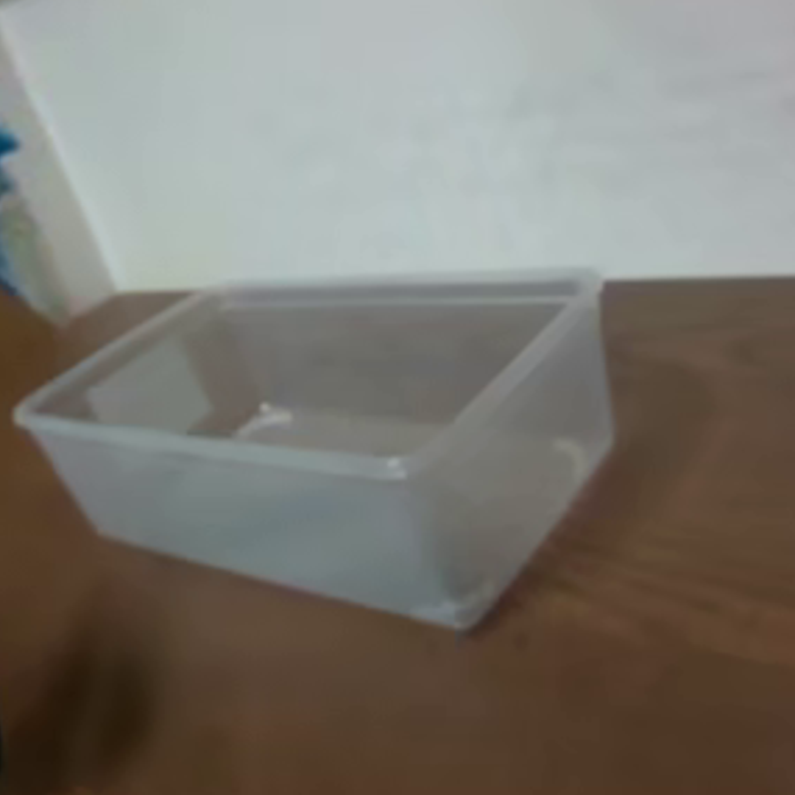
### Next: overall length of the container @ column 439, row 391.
Roughly 31.4 cm.

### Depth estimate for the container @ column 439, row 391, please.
Roughly 56.0 cm.

